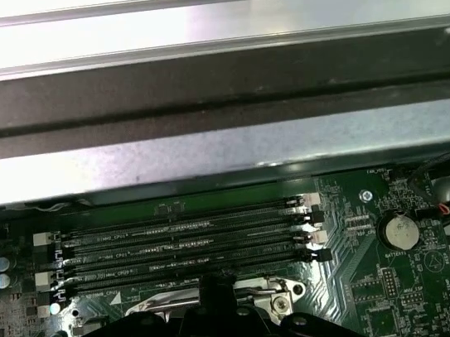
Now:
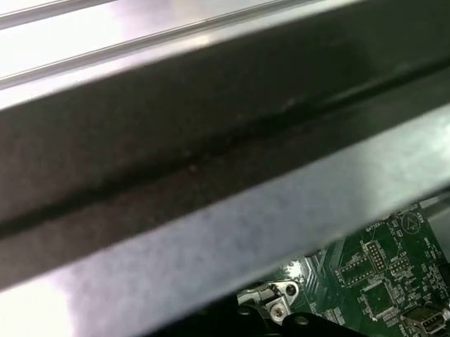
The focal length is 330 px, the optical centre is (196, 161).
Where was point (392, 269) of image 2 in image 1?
[403, 299]
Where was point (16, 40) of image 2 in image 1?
[113, 26]
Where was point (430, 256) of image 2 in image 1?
[448, 298]
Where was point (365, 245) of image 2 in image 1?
[380, 269]
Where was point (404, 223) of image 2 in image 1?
[427, 260]
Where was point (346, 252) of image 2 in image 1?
[360, 271]
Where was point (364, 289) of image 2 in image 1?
[369, 309]
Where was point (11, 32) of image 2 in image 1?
[110, 19]
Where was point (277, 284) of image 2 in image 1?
[286, 280]
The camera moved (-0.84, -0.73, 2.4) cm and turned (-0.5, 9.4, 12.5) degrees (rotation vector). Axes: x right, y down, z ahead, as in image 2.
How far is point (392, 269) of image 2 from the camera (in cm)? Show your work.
Match in image 1: (403, 299)
Lens distortion: small
Corrected for the turn = (403, 299) rotated by (0.5, -9.4, -12.5) degrees = (355, 246)
Parallax in x = 355 - 392 = -37 px
Pixels from centre = 355 - 196 = 159 px
Depth = (focal length * move right - pixels from centre * move ahead) / parallax = (330 * (-0.84) - 159 * 2.4) / (-37) = (-277.2 - 381.6) / (-37) = -658.8 / (-37) = 17.8 cm
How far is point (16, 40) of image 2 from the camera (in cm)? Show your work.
Match in image 1: (113, 26)
Lens distortion: small
Corrected for the turn = (113, 26) rotated by (0.5, -9.4, -12.5) degrees = (22, 42)
Parallax in x = 22 - 16 = 6 px, too small to triangulate
Estimated depth ~ 19.8 cm
